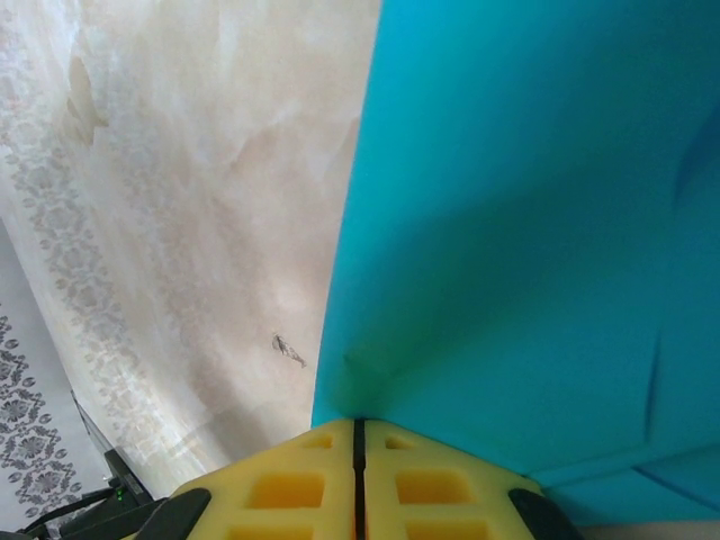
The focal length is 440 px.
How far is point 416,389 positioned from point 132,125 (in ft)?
0.388

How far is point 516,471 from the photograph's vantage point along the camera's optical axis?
68mm

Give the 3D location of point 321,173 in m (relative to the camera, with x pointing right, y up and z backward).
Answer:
(-0.007, 0.018, -0.078)

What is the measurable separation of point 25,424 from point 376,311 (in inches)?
28.98

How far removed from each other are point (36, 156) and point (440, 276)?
0.950 ft

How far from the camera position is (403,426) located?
0.275 feet

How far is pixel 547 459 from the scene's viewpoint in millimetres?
64

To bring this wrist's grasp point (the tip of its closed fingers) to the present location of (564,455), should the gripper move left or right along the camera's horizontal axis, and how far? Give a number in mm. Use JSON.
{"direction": "right", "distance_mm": 28}

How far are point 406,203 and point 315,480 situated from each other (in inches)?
1.78

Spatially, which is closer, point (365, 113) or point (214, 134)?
point (365, 113)

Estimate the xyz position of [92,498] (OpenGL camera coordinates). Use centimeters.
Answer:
(-25.0, -21.0, -41.0)

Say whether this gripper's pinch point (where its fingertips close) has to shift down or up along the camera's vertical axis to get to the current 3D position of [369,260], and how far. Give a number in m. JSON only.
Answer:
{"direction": "up", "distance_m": 0.038}

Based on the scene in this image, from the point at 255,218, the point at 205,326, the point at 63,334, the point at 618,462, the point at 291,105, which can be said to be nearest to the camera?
the point at 618,462

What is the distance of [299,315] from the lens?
0.100 metres

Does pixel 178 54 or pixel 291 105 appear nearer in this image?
pixel 291 105

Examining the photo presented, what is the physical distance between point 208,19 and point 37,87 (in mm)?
171

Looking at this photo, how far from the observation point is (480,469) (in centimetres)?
6.9

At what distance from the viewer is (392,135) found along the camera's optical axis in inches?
2.46

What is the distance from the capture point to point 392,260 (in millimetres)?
71

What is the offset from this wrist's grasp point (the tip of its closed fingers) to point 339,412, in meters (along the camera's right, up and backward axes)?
(-0.005, 0.006, -0.001)

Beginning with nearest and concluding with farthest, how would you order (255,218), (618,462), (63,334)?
(618,462), (255,218), (63,334)

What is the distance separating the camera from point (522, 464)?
0.220 ft

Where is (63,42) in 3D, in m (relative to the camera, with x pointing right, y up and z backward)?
(-0.105, 0.083, -0.155)

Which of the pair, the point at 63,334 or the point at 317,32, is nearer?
the point at 317,32

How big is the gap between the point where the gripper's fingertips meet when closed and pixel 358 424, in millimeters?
10

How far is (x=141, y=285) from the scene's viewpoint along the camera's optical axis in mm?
186

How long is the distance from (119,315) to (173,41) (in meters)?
0.179
